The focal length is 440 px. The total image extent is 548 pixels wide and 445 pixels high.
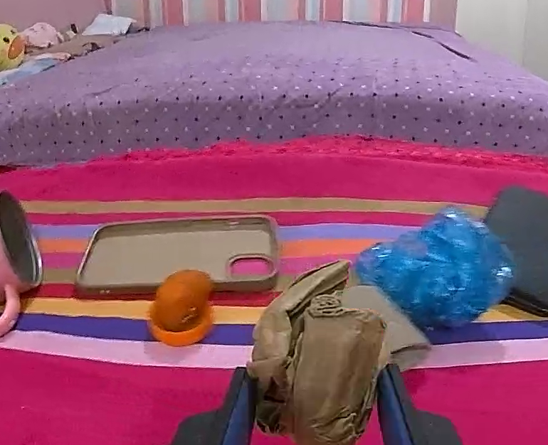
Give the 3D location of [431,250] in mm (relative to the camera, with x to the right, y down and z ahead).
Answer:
(90, 15, 240)

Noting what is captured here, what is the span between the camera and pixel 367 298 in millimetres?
249

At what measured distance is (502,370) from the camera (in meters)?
0.218

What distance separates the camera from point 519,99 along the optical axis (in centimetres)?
91.4

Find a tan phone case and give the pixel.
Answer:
[180,263]

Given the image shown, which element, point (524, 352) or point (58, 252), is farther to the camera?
point (58, 252)

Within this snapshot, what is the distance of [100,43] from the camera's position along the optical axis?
2.065 meters

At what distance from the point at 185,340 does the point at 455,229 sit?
0.558 feet

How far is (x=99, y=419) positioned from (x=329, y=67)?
1007mm

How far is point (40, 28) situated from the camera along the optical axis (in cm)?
188.0

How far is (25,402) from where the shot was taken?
0.697ft

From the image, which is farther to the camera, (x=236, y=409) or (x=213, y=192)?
(x=213, y=192)

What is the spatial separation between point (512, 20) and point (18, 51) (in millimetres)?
2443

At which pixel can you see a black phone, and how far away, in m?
[536, 245], 0.296 m

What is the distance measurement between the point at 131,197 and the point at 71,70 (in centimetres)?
130.2

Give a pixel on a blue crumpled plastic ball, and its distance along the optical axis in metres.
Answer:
[435, 266], 0.238 metres

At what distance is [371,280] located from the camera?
0.881 ft

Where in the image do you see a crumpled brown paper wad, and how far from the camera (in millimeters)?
[318,370], 104 millimeters

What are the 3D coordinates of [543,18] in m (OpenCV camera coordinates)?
(1.434, -1.185, 1.907)

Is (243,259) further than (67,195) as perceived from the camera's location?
No

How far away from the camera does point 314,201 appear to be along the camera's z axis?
1.234 feet

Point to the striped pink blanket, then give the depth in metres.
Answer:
(29,423), 0.201 metres
